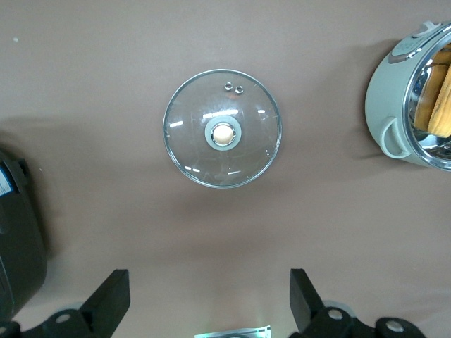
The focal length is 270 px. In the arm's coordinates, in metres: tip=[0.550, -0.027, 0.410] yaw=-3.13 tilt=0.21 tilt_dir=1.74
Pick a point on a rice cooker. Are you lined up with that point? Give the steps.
Rice cooker: pixel (407, 102)
Going straight down, the gripper lands at: (215, 147)
Gap right in the image ≈ 0.307 m
Gap up in the image ≈ 0.083 m
Image right, in the arm's axes = (cos(yaw), sin(yaw)) = (cos(-3.13), sin(-3.13)) = (-1.000, -0.012)
Image up, in the arm's axes = (-sin(yaw), cos(yaw)) = (0.012, -1.000)
Move = gap right * image right + gap up * image up = 0.307 * (-1.000, -0.012) + 0.083 * (0.012, -1.000) = (-0.306, -0.087) m
Goal = tip + move = (0.550, -0.027) + (-0.306, -0.087) = (0.244, -0.114) m
Length of the move = sqrt((-0.306)^2 + (-0.087)^2) = 0.318 m
Lined up (within 0.02 m)? 0.318 >= 0.02, so no
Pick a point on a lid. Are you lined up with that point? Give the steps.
Lid: pixel (223, 127)
Going straight down, the gripper lands at: (215, 147)
Gap right in the image ≈ 0.015 m
Gap up in the image ≈ 0.042 m
Image right, in the arm's axes = (cos(yaw), sin(yaw)) = (cos(-3.13), sin(-3.13)) = (-1.000, -0.012)
Image up, in the arm's axes = (-sin(yaw), cos(yaw)) = (0.012, -1.000)
Move = gap right * image right + gap up * image up = 0.015 * (-1.000, -0.012) + 0.042 * (0.012, -1.000) = (-0.014, -0.042) m
Goal = tip + move = (0.550, -0.027) + (-0.014, -0.042) = (0.536, -0.069) m
Length of the move = sqrt((-0.014)^2 + (-0.042)^2) = 0.044 m
Lined up (within 0.02 m)? 0.044 >= 0.02, so no
